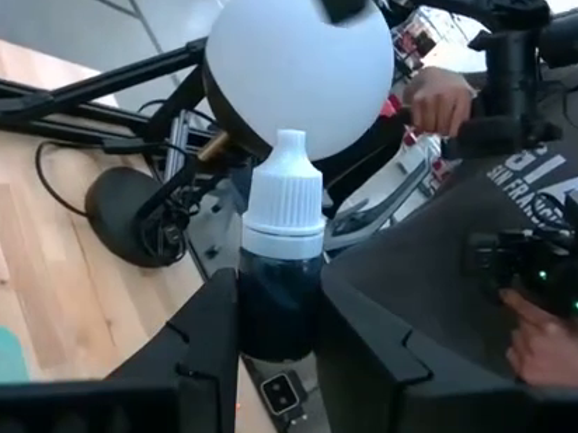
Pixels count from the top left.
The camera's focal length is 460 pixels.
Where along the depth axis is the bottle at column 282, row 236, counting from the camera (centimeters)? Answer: 8.8 cm.
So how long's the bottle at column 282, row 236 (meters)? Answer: 0.047 m.
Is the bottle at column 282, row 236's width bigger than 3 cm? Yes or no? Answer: No.
